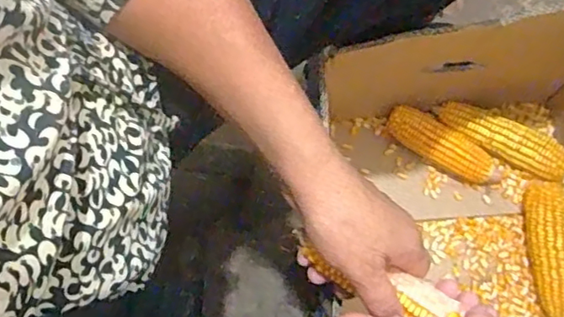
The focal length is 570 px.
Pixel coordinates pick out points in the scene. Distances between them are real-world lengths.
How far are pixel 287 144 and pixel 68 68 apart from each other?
0.124m

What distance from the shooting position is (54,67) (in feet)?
0.904

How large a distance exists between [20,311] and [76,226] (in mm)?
56

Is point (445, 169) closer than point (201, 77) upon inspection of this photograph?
No

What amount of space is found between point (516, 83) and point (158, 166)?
0.520 metres

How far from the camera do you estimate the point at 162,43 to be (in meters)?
0.323

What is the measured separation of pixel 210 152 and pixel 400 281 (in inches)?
12.92

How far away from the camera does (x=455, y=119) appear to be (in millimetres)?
691

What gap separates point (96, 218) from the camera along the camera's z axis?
0.992ft

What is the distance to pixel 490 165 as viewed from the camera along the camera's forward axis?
2.221 ft

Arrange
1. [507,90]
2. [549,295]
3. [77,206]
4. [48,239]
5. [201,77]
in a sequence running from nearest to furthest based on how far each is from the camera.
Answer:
[48,239] < [77,206] < [201,77] < [549,295] < [507,90]

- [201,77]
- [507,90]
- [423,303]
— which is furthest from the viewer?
[507,90]

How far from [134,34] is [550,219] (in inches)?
20.34

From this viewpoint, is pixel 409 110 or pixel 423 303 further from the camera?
pixel 409 110

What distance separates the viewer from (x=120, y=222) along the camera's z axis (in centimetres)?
31.8

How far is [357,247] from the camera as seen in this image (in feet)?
1.126

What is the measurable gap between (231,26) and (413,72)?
50.6cm

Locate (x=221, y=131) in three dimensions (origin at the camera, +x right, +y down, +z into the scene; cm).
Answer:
(-6.9, -3.0, 65.2)

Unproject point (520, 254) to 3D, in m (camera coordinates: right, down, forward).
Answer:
(0.282, 0.113, 0.674)

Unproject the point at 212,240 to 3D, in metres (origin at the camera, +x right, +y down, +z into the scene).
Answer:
(-0.089, 0.105, 0.729)

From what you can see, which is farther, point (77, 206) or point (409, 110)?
point (409, 110)

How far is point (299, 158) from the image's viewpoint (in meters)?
0.330

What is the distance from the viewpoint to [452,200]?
27.63 inches
